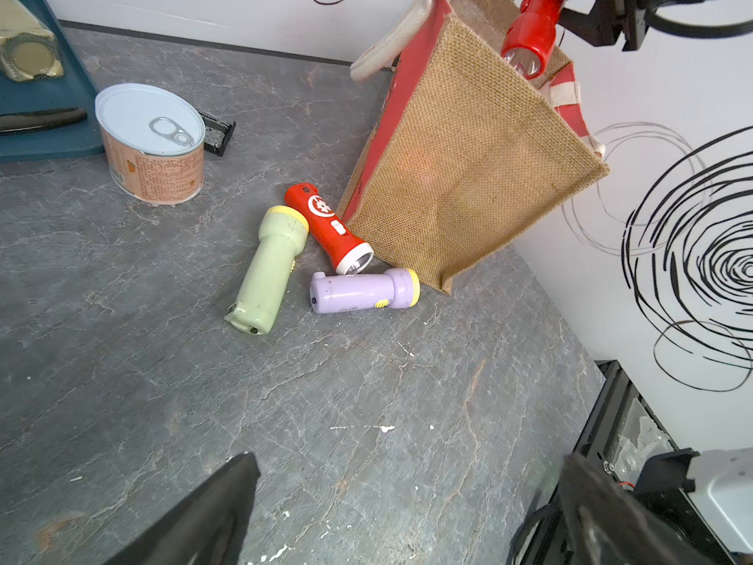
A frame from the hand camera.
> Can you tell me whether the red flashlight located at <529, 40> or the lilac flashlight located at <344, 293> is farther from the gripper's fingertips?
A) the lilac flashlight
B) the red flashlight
B
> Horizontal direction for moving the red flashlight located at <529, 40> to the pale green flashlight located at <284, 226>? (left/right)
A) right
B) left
B
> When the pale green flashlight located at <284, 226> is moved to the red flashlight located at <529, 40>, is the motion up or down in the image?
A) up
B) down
A
